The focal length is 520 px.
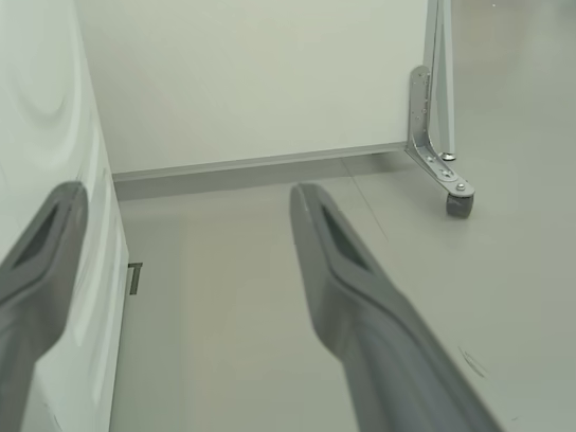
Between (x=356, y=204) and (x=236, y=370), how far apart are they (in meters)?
0.509

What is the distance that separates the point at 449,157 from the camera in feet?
4.093

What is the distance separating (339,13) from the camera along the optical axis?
1.007m

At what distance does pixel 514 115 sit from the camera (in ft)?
4.954

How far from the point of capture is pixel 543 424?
687mm

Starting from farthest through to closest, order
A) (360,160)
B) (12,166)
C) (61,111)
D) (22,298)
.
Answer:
(360,160), (61,111), (12,166), (22,298)

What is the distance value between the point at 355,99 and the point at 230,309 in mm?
511

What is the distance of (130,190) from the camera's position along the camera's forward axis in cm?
128.9

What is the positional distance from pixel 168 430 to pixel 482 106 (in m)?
1.289

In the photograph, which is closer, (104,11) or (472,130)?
(104,11)

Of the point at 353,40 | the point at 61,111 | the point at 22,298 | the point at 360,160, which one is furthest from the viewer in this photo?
the point at 360,160

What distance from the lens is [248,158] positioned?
1.107 meters

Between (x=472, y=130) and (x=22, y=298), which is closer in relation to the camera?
(x=22, y=298)

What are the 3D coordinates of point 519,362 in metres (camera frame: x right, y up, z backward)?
(0.294, -0.190, -0.767)

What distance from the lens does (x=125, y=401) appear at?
0.713 meters

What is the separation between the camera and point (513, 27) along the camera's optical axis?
7.718ft

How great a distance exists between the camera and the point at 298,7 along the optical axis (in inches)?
38.59

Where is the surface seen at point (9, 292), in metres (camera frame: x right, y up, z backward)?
(-0.044, -0.012, -0.075)

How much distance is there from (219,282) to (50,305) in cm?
86.6

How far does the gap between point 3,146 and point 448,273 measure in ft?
2.480

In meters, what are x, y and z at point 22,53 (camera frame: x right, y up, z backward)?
(-0.250, 0.156, -0.442)

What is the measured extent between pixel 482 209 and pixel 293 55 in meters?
0.472

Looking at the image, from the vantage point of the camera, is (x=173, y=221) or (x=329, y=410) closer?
(x=329, y=410)
